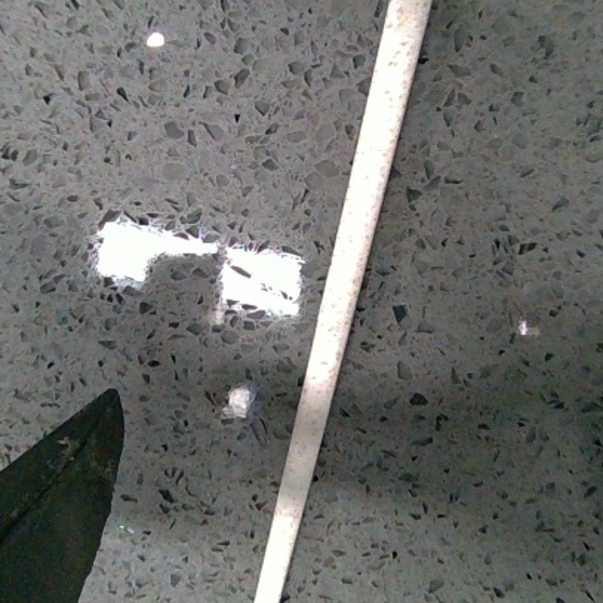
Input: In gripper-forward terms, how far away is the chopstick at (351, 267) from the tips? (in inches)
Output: 0.6 in
